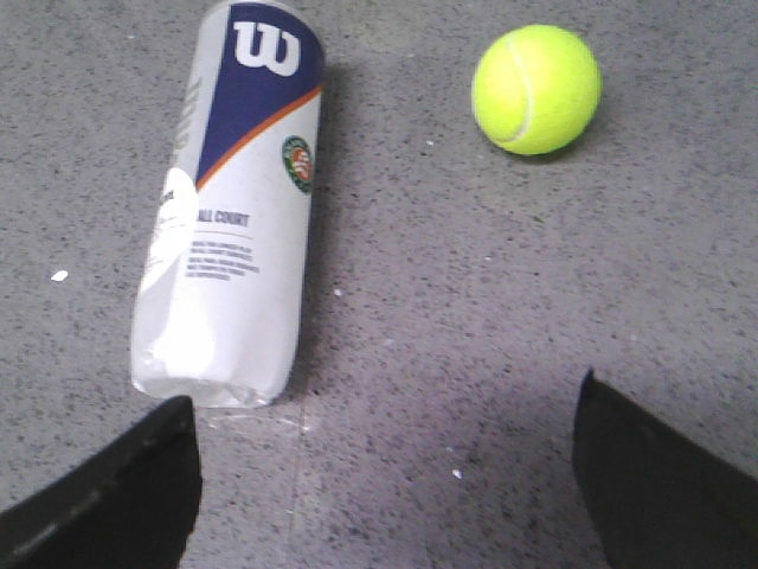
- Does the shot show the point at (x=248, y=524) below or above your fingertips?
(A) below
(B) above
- (A)
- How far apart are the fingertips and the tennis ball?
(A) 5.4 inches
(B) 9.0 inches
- (B)
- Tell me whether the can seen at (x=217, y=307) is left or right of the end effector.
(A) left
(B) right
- (A)
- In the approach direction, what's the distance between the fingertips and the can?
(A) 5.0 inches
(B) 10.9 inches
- (A)
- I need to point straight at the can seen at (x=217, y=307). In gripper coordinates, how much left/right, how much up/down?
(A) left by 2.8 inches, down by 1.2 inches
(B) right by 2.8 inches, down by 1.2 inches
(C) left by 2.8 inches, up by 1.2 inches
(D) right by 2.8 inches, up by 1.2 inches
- (A)
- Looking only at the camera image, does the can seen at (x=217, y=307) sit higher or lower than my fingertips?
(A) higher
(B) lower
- (A)
